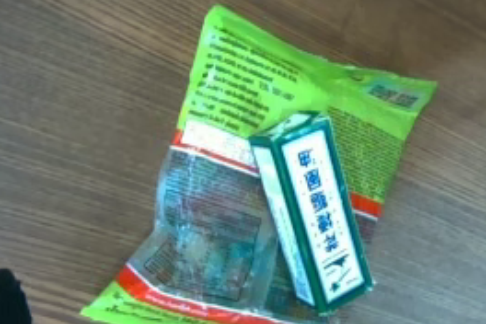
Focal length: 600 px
> Is the green box small enough across to fit a 7 centimeters opening? Return JSON.
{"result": true}
> At what distance from the camera does the green packet @ x=201, y=291 appear, in centimetres? A rough figure will do. Return JSON.
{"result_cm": 28}
> How long is the green box, measured along its longest visible side, in centimetres? A rough figure will do. Return JSON.
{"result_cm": 10}
> Taking depth into account, what's the distance between the green packet @ x=201, y=291 and the green box @ x=295, y=151, in centimetres? A rough figure will do. Return JSON.
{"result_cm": 8}
